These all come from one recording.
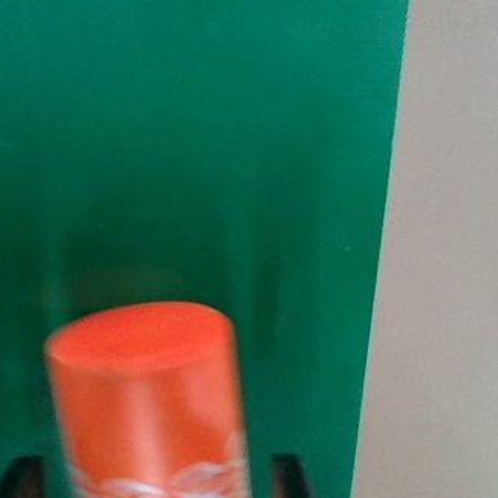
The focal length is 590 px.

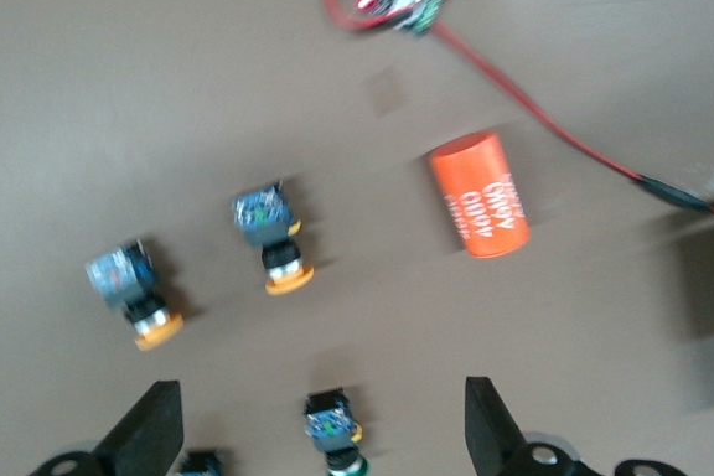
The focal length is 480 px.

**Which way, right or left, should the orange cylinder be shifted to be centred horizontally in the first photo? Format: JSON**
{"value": "right"}

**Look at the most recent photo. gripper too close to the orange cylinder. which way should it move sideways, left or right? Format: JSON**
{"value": "left"}

